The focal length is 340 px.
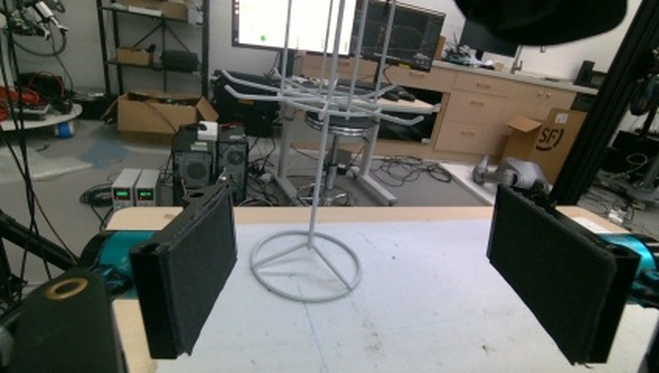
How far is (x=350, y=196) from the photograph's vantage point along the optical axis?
82.99 inches

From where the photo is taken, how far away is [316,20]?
1667 mm

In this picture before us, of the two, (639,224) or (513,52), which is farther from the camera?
(513,52)

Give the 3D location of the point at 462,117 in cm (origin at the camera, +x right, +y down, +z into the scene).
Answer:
(117.0, -61.2, 297.1)

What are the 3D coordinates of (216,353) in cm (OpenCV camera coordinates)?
(-9.8, 14.5, 29.1)

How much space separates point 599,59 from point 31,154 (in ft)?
16.05

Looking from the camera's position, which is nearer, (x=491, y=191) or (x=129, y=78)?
(x=491, y=191)

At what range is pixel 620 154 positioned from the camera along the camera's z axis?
11.484 feet

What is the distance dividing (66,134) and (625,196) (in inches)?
184.48

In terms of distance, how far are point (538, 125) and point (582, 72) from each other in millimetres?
1207

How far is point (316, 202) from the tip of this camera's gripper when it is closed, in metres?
0.27

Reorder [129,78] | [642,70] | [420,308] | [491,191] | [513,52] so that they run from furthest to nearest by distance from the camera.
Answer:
[513,52]
[129,78]
[491,191]
[642,70]
[420,308]

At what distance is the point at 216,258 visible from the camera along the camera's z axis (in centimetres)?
8.4

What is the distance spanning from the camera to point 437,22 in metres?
1.90

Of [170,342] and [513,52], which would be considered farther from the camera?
[513,52]

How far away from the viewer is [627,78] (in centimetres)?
151.0

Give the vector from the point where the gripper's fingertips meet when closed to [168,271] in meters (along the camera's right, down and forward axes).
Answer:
(-0.040, 0.008, -0.051)

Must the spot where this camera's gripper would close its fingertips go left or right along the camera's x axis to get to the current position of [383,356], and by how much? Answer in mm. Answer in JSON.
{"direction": "right", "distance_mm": 41}

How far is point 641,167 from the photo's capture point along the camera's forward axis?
331.3cm

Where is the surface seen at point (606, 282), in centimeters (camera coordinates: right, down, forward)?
(5.2, 1.8, 6.2)

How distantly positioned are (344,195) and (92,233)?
1.17 m

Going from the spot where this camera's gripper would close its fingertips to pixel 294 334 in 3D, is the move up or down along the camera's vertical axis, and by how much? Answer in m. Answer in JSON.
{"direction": "down", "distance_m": 0.135}

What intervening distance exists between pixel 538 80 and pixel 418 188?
5.300 feet

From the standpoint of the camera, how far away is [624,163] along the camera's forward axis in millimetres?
3471

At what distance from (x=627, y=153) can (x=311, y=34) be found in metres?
3.64

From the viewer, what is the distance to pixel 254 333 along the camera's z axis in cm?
31.7

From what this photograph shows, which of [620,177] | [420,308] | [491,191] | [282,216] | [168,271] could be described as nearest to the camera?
[168,271]
